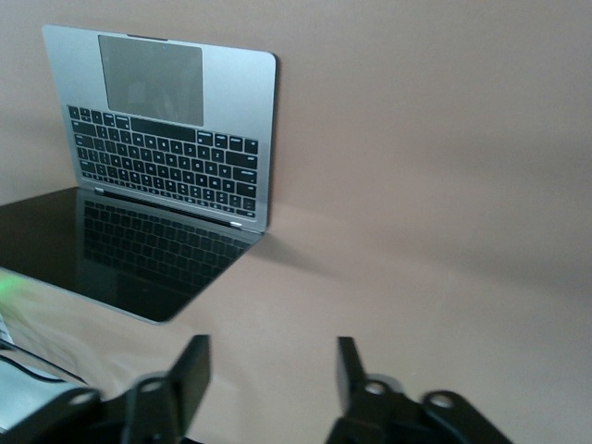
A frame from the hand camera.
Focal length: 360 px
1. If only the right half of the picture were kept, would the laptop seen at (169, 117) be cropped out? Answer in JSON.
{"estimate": "yes"}
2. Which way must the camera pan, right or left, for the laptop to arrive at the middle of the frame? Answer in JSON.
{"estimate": "left"}
